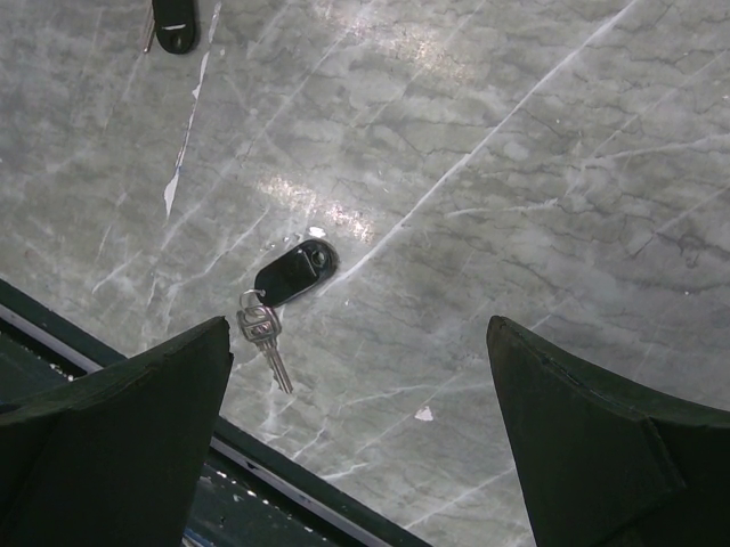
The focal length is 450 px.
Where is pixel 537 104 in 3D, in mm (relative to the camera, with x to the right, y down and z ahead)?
(66, -67, 178)

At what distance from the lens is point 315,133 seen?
0.209 meters

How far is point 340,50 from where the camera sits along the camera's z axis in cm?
19.6

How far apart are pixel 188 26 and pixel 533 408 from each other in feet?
0.731

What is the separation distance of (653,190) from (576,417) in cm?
12.8

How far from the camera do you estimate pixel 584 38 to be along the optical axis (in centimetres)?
16.8

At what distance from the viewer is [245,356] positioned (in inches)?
9.96

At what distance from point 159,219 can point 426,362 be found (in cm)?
16.5

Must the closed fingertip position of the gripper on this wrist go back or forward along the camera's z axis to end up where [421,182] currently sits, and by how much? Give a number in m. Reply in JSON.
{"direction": "forward", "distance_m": 0.051}

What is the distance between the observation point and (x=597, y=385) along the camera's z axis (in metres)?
0.087

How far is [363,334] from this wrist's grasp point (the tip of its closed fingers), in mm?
79

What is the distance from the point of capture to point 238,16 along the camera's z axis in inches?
8.10

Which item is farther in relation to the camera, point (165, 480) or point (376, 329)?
point (376, 329)

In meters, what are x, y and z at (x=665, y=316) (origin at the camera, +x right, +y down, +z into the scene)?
(0.120, 0.019, 0.183)

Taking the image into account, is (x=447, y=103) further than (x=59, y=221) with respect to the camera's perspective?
No

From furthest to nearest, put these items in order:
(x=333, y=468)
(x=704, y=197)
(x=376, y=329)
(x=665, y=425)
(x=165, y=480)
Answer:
(x=333, y=468) → (x=376, y=329) → (x=704, y=197) → (x=165, y=480) → (x=665, y=425)

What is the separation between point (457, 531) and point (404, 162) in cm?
19.5

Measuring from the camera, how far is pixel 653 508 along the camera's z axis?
64mm

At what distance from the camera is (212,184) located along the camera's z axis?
23.2 centimetres

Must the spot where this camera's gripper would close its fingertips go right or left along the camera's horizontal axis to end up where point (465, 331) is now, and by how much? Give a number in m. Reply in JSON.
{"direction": "right", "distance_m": 0.049}

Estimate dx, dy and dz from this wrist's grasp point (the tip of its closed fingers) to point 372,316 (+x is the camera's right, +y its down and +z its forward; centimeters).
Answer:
(0.5, 0.4, 7.4)

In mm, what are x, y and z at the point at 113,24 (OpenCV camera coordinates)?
(-133, -126, 227)

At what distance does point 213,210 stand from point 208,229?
0.012 metres

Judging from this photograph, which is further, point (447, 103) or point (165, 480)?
point (447, 103)

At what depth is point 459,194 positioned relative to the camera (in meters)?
0.196

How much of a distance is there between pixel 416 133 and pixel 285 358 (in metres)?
0.136

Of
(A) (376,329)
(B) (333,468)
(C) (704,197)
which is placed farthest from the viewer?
(B) (333,468)
